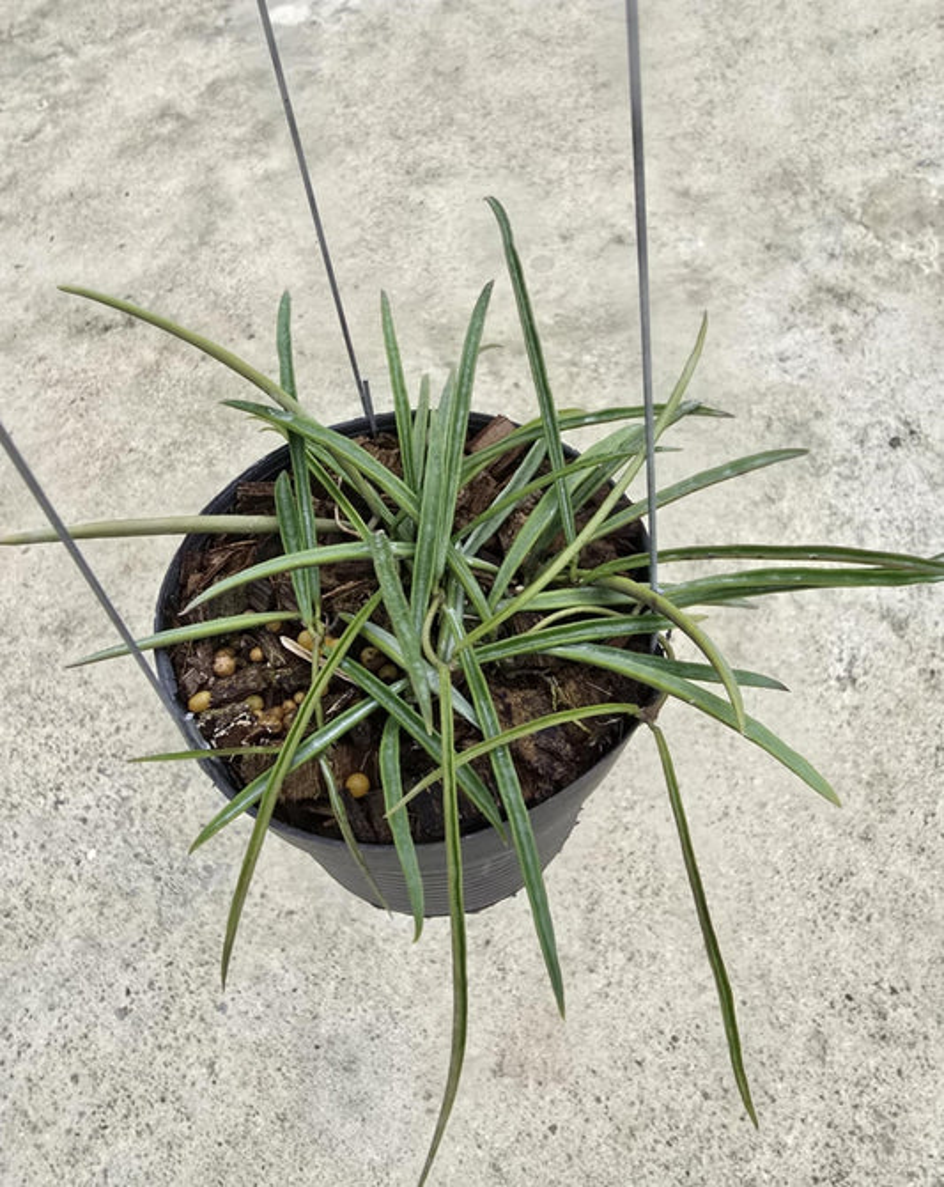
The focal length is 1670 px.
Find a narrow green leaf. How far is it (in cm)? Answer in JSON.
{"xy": [707, 929], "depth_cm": 45.6}
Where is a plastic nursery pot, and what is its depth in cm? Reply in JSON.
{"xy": [381, 860], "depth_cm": 50.9}
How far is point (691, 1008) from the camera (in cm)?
58.7
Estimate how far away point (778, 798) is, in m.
0.630
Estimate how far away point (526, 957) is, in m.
0.603
